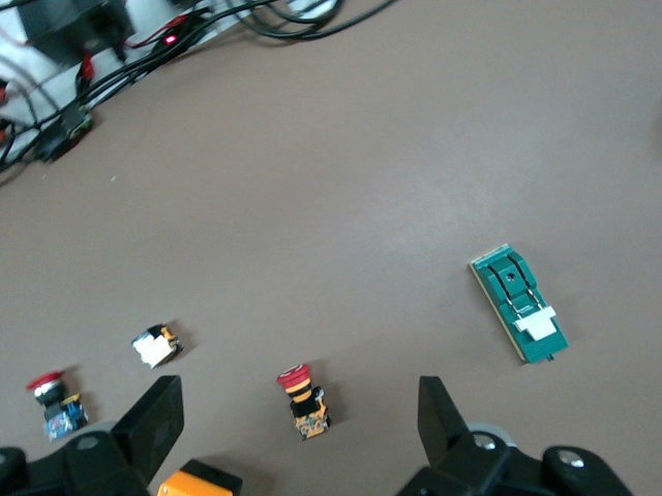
Operator: I'm wondering how far the point at (408, 174) is from the point at (489, 260).
(A) 289 mm (B) 613 mm (C) 136 mm (D) 64 mm
Robot: (C)
Operator: I'm wondering how far the point at (632, 321) is from the point at (279, 434).
(A) 410 mm (B) 245 mm
Robot: (A)
Operator: I'm wondering how far the point at (228, 349) is from the point at (190, 237).
(A) 80 mm (B) 148 mm
Robot: (B)
Operator: distance camera the point at (228, 349)
(A) 298 mm (B) 487 mm
Robot: (B)
Operator: What's the camera's distance to the point at (489, 260)?
(A) 423 mm (B) 814 mm
Robot: (A)
Operator: Could you estimate how far the point at (279, 434) is from the camera?
(A) 665 mm (B) 941 mm (C) 470 mm
Robot: (C)
Operator: Determine whether the point at (190, 237) is located at a distance greater than 800 mm from the camera.
(A) No (B) Yes
Robot: (A)
